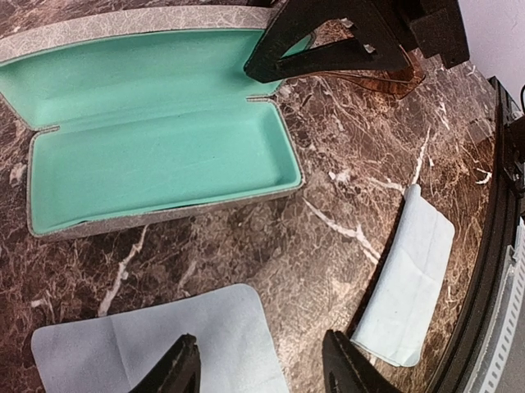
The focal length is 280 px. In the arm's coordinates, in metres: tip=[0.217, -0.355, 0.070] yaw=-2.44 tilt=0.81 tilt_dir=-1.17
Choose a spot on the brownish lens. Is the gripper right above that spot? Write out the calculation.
Brownish lens: pixel (371, 79)
Where the gripper would land: (231, 329)
Error right in the image ≈ 0.131 m
Error up in the image ≈ 0.208 m
Image right, in the arm's axes = (cos(yaw), sin(yaw)) = (cos(-2.44), sin(-2.44)) = (-0.764, -0.645)
Image up, in the arm's axes = (-sin(yaw), cos(yaw)) = (0.645, -0.764)
Move = error right · image right + error up · image up = 0.131 · (-0.764, -0.645) + 0.208 · (0.645, -0.764) = (0.034, -0.243) m
New position = tip + move = (0.217, -0.355) + (0.034, -0.243) = (0.251, -0.598) m
Distance to move = √(0.034² + (-0.243)²) = 0.245 m
Lined up (within 0.02 m)? 0.245 ≥ 0.02, so no
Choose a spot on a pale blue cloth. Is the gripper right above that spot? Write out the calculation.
Pale blue cloth: pixel (156, 344)
Where the gripper would land: (231, 329)
Error right in the image ≈ -0.041 m
Error up in the image ≈ -0.010 m
Image right, in the arm's axes = (cos(yaw), sin(yaw)) = (cos(-2.44), sin(-2.44)) = (-0.764, -0.645)
Image up, in the arm's axes = (-sin(yaw), cos(yaw)) = (0.645, -0.764)
Move = error right · image right + error up · image up = -0.041 · (-0.764, -0.645) + (-0.010) · (0.645, -0.764) = (0.025, 0.034) m
New position = tip + move = (0.217, -0.355) + (0.025, 0.034) = (0.242, -0.321) m
Distance to move = √(0.025² + 0.034²) = 0.042 m
Lined up (within 0.02 m)? 0.042 ≥ 0.02, so no
